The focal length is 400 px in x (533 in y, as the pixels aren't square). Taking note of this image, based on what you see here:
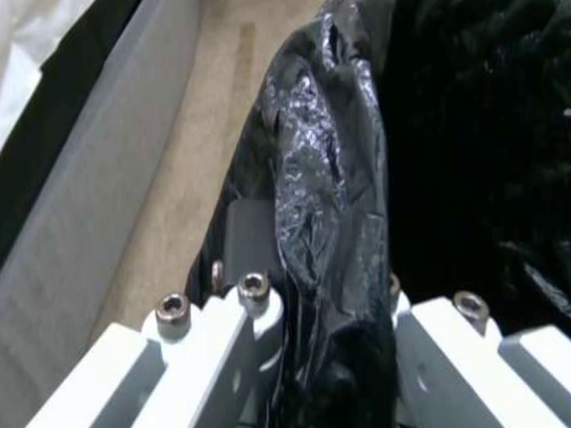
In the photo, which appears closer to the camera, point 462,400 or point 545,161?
point 462,400

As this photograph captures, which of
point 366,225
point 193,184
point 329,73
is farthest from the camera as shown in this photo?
point 193,184

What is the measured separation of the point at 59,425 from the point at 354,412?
61 millimetres

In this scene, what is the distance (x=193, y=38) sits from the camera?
104.7 centimetres

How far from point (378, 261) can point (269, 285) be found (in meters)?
0.027

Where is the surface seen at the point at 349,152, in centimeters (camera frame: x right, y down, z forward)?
(1.7, -1.2, 10.9)

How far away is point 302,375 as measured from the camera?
0.095 m

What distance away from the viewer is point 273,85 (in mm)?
131

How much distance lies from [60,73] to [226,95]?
43.1 cm

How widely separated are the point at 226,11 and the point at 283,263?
3.940 feet

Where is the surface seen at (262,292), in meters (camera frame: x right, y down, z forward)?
(-0.006, 0.014, 0.097)

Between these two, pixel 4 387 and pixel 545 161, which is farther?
pixel 4 387

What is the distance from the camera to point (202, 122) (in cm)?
86.0

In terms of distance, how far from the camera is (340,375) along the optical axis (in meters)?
0.091

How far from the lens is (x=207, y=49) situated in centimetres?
106.2

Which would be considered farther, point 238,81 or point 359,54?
point 238,81

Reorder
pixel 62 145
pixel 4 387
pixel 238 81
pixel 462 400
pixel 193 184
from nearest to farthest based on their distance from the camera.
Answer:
1. pixel 462 400
2. pixel 4 387
3. pixel 62 145
4. pixel 193 184
5. pixel 238 81

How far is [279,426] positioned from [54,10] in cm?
48.2

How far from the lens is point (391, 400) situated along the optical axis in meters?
0.095

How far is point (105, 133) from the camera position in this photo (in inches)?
23.73

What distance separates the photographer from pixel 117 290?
24.22 inches

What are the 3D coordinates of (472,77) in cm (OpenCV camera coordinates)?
(7.9, -4.4, 17.5)

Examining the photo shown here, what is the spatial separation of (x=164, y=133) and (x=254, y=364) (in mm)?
769
